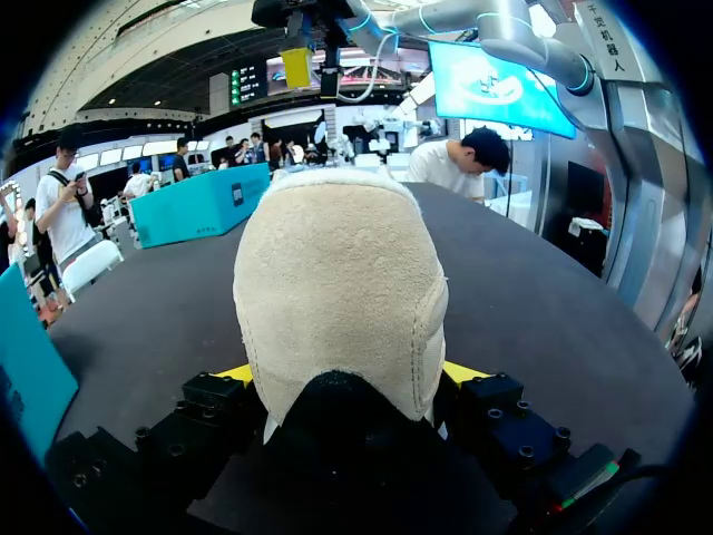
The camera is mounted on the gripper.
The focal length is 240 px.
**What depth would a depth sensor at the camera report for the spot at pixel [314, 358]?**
~66 mm.

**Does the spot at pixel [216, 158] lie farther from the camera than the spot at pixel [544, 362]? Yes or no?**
Yes.

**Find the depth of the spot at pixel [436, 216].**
~461 mm.

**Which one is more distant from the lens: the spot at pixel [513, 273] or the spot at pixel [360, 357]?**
The spot at pixel [513, 273].

